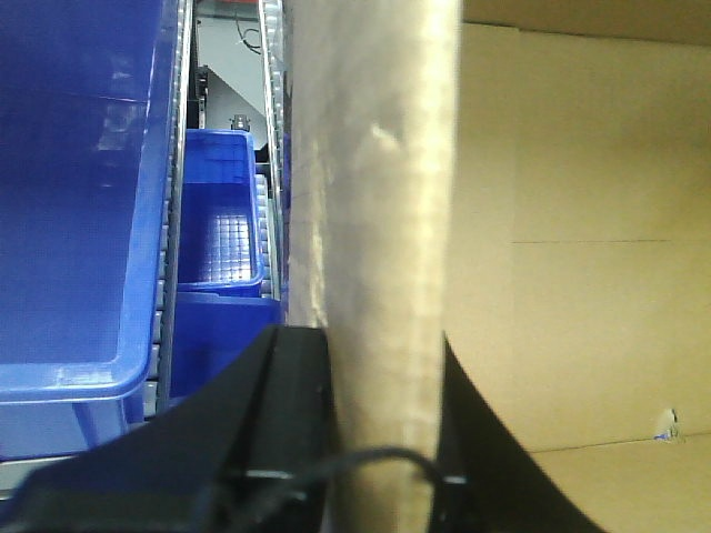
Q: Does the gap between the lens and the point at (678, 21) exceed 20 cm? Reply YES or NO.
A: YES
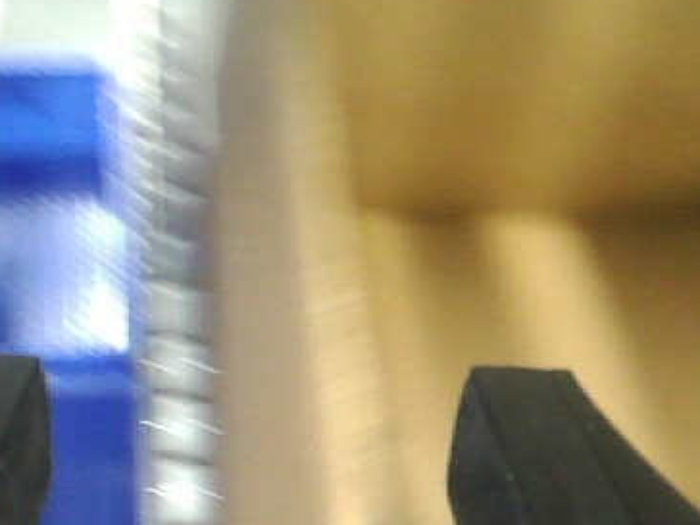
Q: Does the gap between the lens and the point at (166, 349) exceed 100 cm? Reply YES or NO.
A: NO
